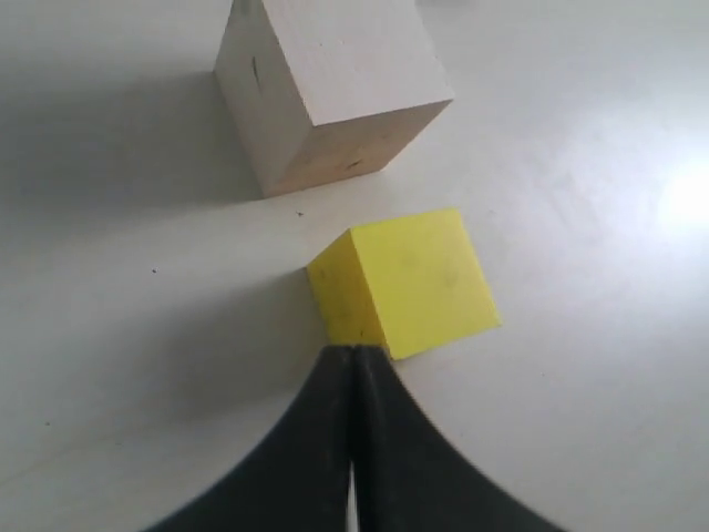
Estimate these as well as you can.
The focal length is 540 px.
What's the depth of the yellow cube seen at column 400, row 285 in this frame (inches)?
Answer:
From the lens, the yellow cube seen at column 400, row 285 is about 9.3 inches away.
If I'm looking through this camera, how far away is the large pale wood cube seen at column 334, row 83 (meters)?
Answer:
Measured from the camera, the large pale wood cube seen at column 334, row 83 is 0.234 meters away.
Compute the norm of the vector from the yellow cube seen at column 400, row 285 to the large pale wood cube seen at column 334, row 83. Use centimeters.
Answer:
From the yellow cube seen at column 400, row 285 to the large pale wood cube seen at column 334, row 83 it is 9.1 centimeters.
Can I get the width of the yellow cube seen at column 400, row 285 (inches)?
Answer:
For the yellow cube seen at column 400, row 285, the width is 3.2 inches.
